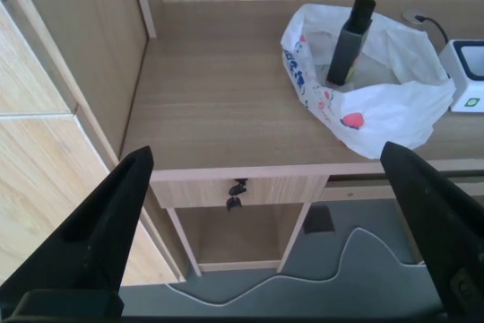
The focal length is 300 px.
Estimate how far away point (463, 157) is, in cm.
45.7
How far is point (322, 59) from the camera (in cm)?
55.8
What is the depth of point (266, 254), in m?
0.932
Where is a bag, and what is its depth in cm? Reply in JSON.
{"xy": [373, 99], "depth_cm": 37.1}
